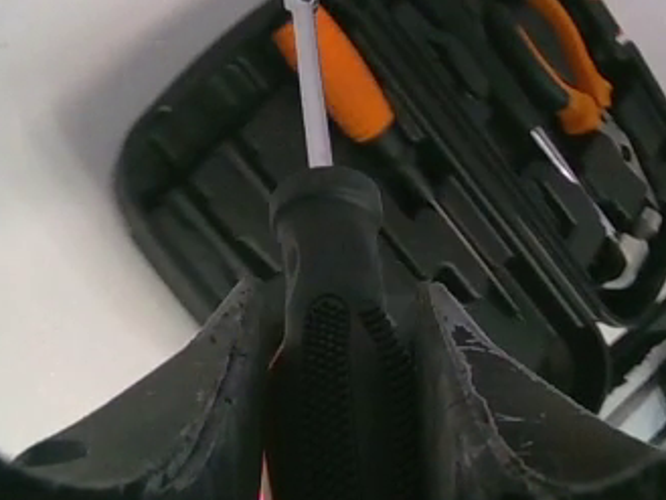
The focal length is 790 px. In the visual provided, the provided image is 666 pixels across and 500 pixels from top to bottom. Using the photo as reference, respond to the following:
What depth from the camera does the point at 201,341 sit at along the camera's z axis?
11.3 centimetres

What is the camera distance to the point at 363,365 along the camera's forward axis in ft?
0.420

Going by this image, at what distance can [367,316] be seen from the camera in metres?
0.134

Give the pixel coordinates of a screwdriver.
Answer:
[347, 426]

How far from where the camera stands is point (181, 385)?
0.096 m

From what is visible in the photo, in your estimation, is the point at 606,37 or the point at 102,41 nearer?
the point at 102,41

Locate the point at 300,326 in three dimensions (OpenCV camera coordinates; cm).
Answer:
(-0.5, 1.3, 13.3)

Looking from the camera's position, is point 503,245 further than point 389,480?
Yes

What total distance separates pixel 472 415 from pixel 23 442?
23.7cm

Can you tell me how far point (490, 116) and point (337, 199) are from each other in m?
0.277

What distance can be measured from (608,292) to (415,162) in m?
0.144

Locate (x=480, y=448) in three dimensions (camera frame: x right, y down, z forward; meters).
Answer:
(0.014, 0.018, 0.074)

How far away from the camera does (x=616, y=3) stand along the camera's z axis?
508mm

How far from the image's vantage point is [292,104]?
1.126 feet

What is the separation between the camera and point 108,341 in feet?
0.989

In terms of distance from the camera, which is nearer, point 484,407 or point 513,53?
point 484,407

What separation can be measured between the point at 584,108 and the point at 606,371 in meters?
0.145

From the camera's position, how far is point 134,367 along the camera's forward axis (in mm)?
306
